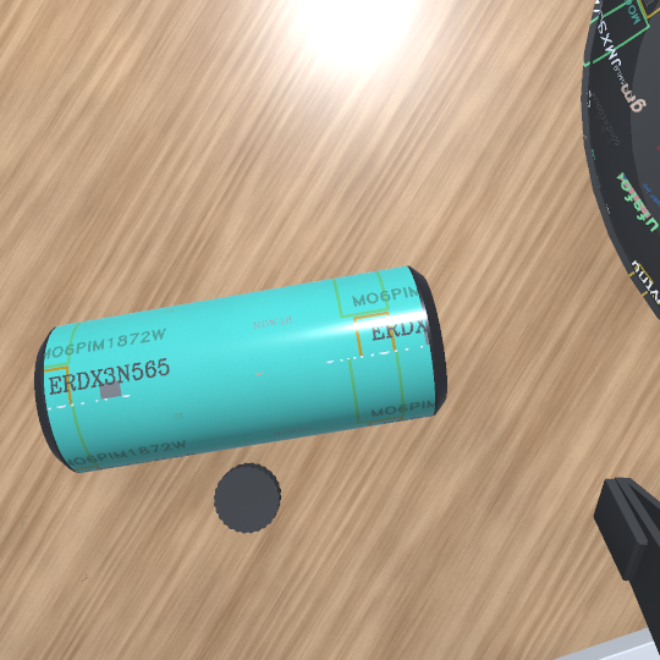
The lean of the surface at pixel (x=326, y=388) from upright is 67 deg.
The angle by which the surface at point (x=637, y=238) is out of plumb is 57 deg.
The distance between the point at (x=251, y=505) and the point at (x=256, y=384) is 6 cm.
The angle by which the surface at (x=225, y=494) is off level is 0 deg.
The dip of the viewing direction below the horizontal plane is 87 deg.
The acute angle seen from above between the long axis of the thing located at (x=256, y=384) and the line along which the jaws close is 11 deg.
